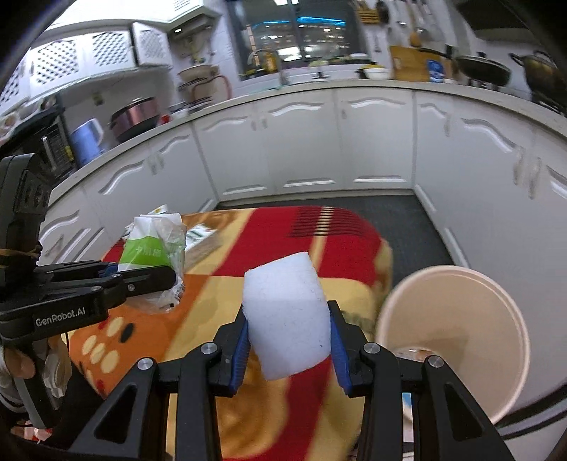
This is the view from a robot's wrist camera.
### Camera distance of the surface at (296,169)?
approximately 130.9 cm

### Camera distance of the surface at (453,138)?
approximately 58.3 cm

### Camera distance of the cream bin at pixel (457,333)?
approximately 31.7 cm

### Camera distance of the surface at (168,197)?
approximately 103.8 cm

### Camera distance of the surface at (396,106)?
approximately 90.2 cm

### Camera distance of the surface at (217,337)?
approximately 8.6 cm

